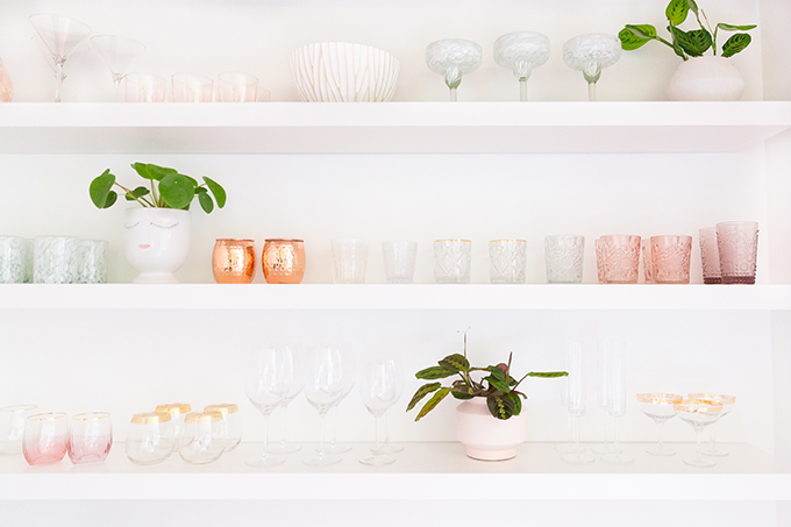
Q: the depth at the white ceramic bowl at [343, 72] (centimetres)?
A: I'd estimate 134.4 centimetres.
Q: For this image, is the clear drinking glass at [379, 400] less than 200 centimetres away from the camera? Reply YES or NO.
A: YES
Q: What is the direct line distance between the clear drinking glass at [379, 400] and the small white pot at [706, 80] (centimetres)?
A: About 90.3 centimetres, straight-line.
